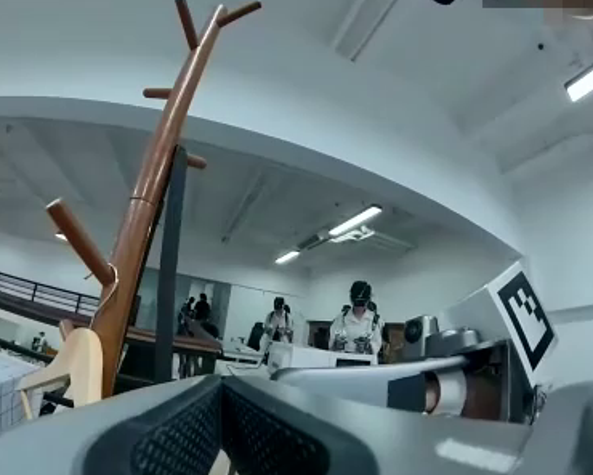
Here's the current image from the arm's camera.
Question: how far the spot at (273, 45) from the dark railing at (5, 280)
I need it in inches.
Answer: about 269.0 in

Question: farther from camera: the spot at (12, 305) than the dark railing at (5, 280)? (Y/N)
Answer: N

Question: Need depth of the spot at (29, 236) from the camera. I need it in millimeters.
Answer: about 3273 mm

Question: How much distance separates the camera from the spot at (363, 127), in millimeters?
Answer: about 1831 mm

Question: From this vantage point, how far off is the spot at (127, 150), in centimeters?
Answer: about 326.3 cm

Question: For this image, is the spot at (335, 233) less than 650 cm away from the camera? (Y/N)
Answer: Y

